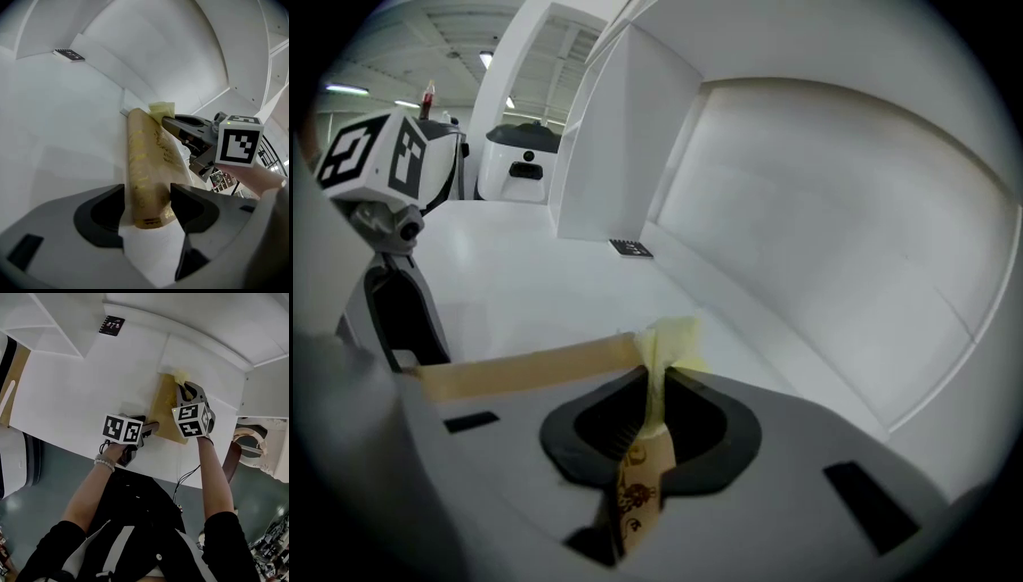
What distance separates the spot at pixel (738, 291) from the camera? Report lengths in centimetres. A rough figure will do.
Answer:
29
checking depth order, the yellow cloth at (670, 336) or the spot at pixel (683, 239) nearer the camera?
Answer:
yellow cloth at (670, 336)
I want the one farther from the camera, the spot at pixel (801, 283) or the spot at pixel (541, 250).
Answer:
spot at pixel (541, 250)
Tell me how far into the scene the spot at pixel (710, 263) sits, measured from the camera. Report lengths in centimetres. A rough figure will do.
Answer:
35
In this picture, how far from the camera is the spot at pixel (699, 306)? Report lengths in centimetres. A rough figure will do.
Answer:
33
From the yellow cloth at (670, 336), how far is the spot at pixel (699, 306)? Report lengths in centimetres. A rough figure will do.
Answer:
24
